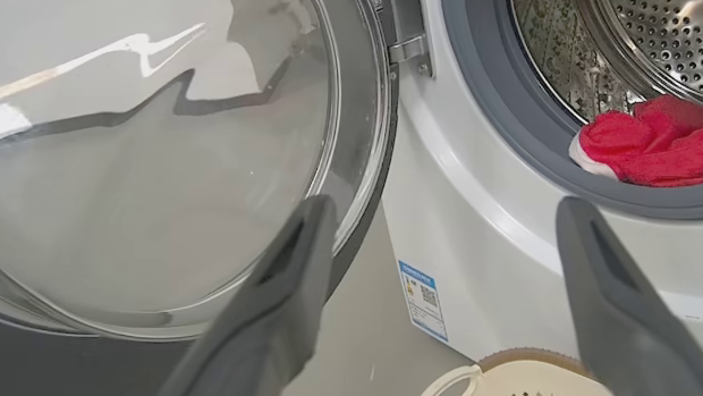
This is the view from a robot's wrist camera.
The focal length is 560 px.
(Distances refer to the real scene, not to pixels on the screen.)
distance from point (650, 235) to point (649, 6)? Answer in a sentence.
I'd say 16.5 inches.
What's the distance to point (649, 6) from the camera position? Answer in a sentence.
The camera is 27.1 inches from point (649, 6).
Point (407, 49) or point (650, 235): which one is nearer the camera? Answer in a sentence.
Point (650, 235) is nearer the lens.
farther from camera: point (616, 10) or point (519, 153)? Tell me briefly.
Point (616, 10), I'd say.
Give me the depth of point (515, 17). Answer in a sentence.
The camera is 20.7 inches from point (515, 17).
